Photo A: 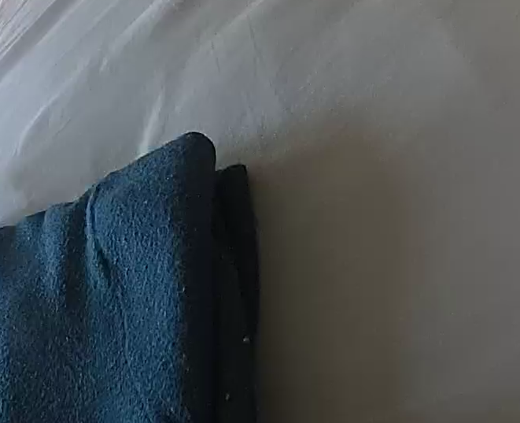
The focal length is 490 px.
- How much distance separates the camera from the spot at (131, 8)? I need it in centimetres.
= 42.4
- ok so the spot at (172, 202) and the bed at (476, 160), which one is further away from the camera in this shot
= spot at (172, 202)
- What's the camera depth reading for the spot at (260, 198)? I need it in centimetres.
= 24.4
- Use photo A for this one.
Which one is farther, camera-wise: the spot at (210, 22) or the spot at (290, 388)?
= spot at (210, 22)
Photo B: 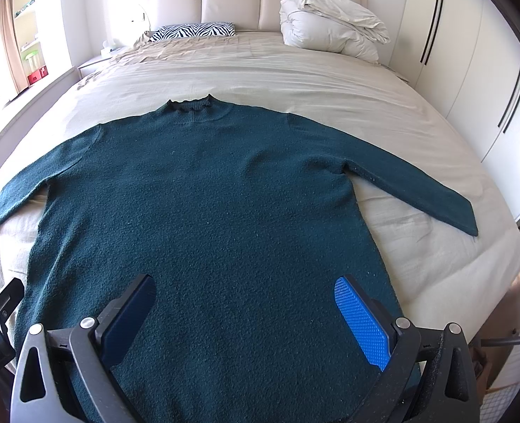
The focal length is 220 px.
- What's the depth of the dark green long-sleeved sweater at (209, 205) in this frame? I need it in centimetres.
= 25.5
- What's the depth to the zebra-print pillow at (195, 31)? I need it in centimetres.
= 109.9
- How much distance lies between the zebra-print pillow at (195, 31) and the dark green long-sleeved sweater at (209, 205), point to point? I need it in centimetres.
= 157.1
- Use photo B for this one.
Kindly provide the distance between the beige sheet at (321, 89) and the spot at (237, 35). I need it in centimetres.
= 107.2
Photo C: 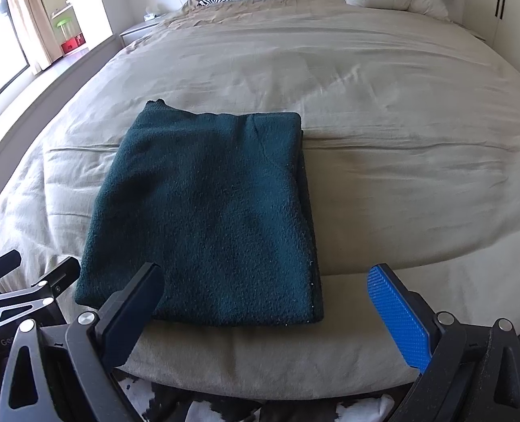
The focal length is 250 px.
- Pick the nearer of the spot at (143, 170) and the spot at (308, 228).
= spot at (308, 228)
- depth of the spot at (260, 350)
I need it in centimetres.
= 19.0
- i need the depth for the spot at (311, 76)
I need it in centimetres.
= 43.8
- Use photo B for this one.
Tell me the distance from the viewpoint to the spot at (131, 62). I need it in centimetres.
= 73.9
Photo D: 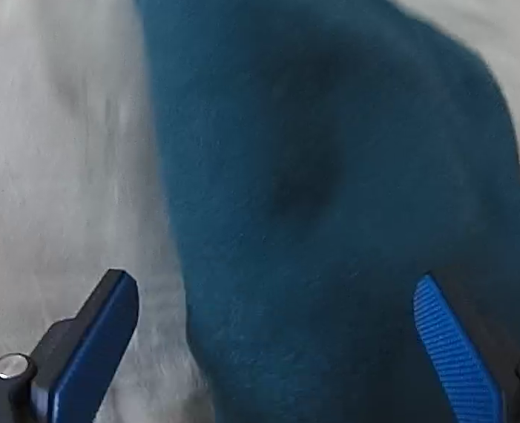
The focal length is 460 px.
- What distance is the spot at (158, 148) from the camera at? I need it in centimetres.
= 17.1
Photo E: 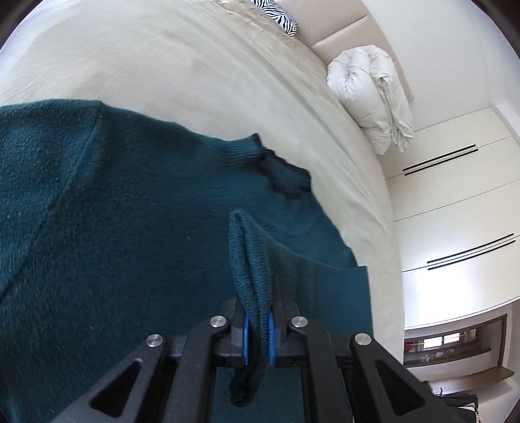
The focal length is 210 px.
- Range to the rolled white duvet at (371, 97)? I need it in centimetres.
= 88.6
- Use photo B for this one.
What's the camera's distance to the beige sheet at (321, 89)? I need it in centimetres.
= 60.7
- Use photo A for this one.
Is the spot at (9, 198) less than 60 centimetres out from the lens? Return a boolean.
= true
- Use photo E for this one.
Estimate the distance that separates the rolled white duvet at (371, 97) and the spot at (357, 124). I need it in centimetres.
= 20.5
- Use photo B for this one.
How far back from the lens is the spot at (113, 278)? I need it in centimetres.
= 18.2
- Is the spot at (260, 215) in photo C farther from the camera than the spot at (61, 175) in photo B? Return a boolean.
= false
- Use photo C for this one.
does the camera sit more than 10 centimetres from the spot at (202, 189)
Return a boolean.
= true
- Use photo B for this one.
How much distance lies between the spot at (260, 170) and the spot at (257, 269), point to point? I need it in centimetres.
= 15.1
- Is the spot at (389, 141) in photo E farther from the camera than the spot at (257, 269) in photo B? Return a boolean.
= true
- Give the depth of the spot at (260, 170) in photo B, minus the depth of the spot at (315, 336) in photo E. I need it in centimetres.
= 24.6
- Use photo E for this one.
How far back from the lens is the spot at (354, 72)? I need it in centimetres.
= 90.8
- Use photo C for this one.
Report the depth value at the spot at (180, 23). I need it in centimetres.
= 92.4
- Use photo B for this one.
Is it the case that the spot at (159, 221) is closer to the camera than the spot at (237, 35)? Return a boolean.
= true
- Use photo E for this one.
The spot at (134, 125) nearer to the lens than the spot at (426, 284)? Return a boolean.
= true
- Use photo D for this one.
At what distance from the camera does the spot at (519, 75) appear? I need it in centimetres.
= 43.4
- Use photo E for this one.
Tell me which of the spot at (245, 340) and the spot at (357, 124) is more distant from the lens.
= spot at (357, 124)
